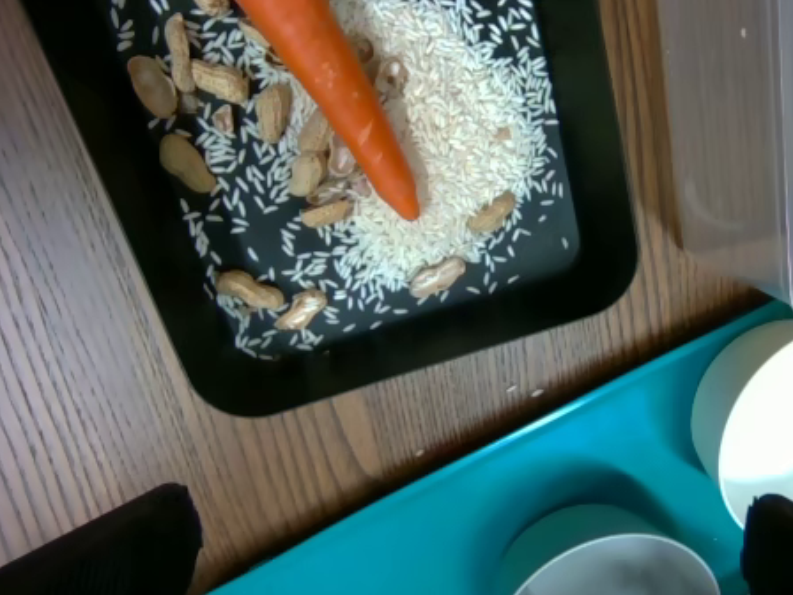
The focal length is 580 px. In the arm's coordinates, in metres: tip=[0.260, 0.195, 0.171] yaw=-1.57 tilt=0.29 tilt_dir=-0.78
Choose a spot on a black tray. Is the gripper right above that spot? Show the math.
Black tray: at (252, 388)
Spot straight below the gripper: (392, 291)
Offset right in the picture ≈ -0.060 m
Offset up in the picture ≈ -0.036 m
Picture right, in the arm's axes = (cos(yaw), sin(yaw)) = (cos(-1.57), sin(-1.57)) = (0.001, -1.000)
Picture up, in the arm's axes = (-sin(yaw), cos(yaw)) = (1.000, 0.001)
Move = offset right * picture right + offset up * picture up = -0.060 * (0.001, -1.000) + (-0.036) * (1.000, 0.001) = (-0.036, 0.060) m
Goal = tip + move = (0.260, 0.195) + (-0.036, 0.060) = (0.224, 0.255) m
Distance to move = sqrt((-0.036)^2 + 0.060^2) = 0.070 m
Lined up (within 0.02 m)? 0.070 >= 0.02, so no
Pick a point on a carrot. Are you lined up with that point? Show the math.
Carrot: at (351, 100)
Spot straight below the gripper: (392, 291)
Offset right in the picture ≈ -0.015 m
Offset up in the picture ≈ 0.079 m
Picture right, in the arm's axes = (cos(yaw), sin(yaw)) = (cos(-1.57), sin(-1.57)) = (0.001, -1.000)
Picture up, in the arm's axes = (-sin(yaw), cos(yaw)) = (1.000, 0.001)
Move = offset right * picture right + offset up * picture up = -0.015 * (0.001, -1.000) + 0.079 * (1.000, 0.001) = (0.079, 0.015) m
Goal = tip + move = (0.260, 0.195) + (0.079, 0.015) = (0.339, 0.210) m
Distance to move = sqrt(0.079^2 + 0.015^2) = 0.080 m
Lined up (within 0.02 m)? 0.080 >= 0.02, so no
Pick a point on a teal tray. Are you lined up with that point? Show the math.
Teal tray: at (393, 571)
Spot straight below the gripper: (392, 291)
Offset right in the picture ≈ -0.002 m
Offset up in the picture ≈ -0.151 m
Picture right, in the arm's axes = (cos(yaw), sin(yaw)) = (cos(-1.57), sin(-1.57)) = (0.001, -1.000)
Picture up, in the arm's axes = (-sin(yaw), cos(yaw)) = (1.000, 0.001)
Move = offset right * picture right + offset up * picture up = -0.002 * (0.001, -1.000) + (-0.151) * (1.000, 0.001) = (-0.151, 0.002) m
Goal = tip + move = (0.260, 0.195) + (-0.151, 0.002) = (0.109, 0.197) m
Distance to move = sqrt((-0.151)^2 + 0.002^2) = 0.151 m
Lined up (within 0.02 m)? 0.151 >= 0.02, so no
